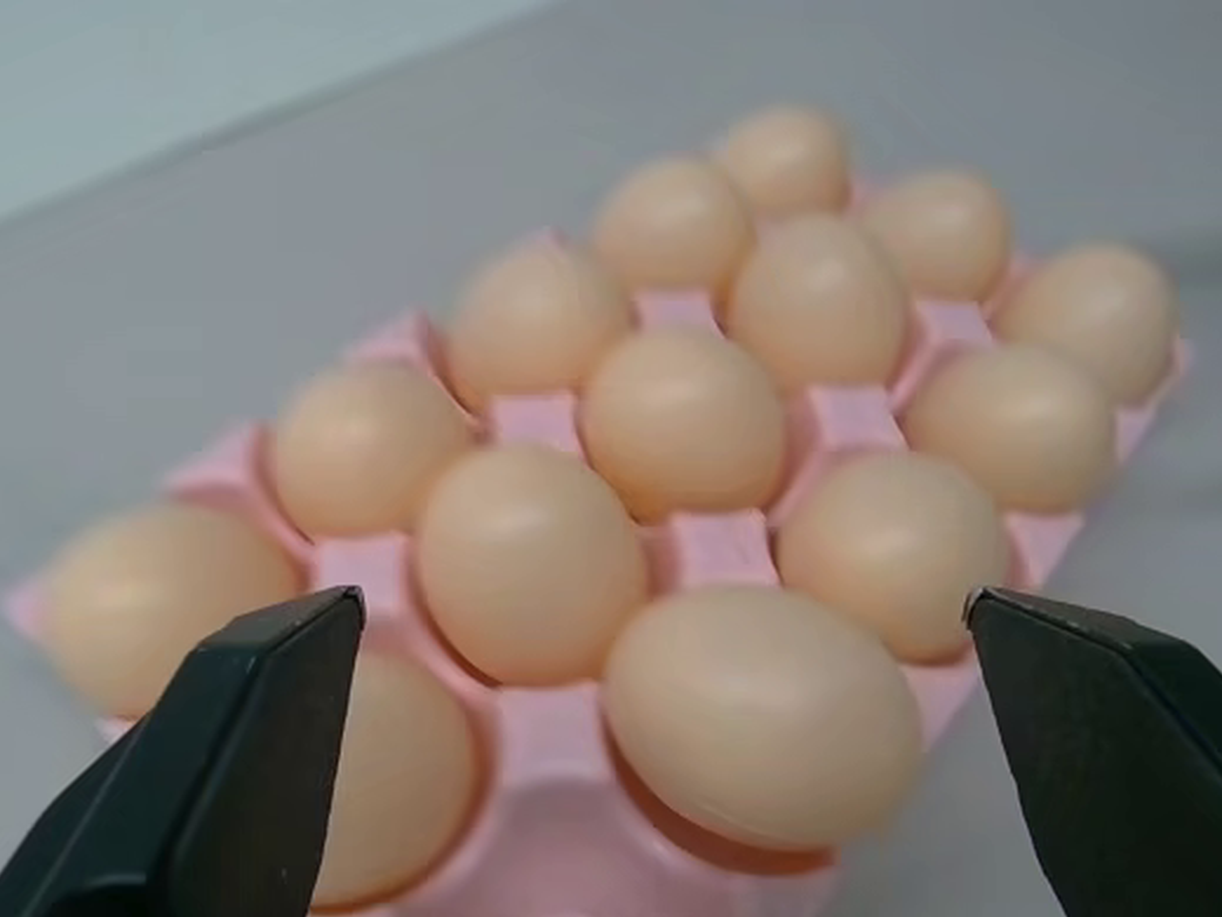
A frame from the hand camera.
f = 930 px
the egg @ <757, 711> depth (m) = 0.132
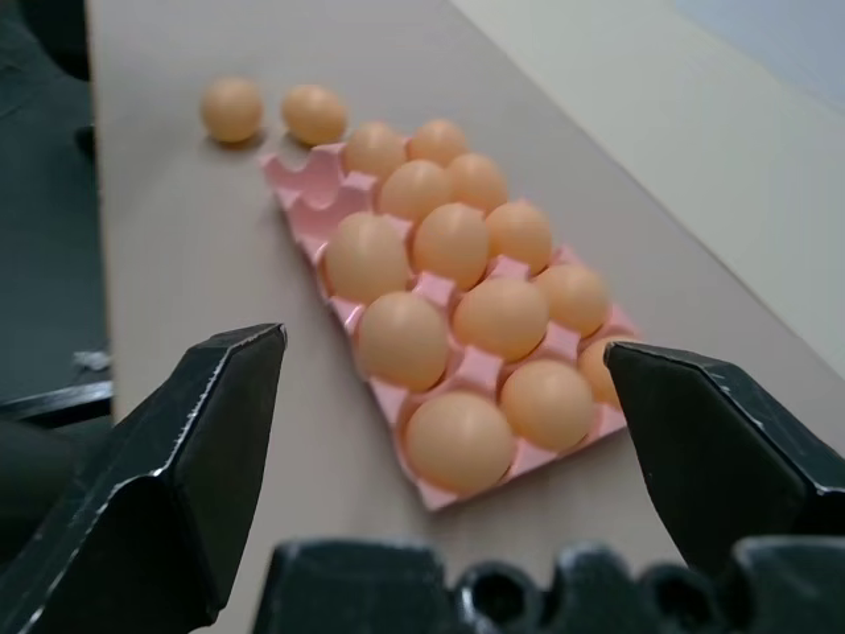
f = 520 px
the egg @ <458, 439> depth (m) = 0.192
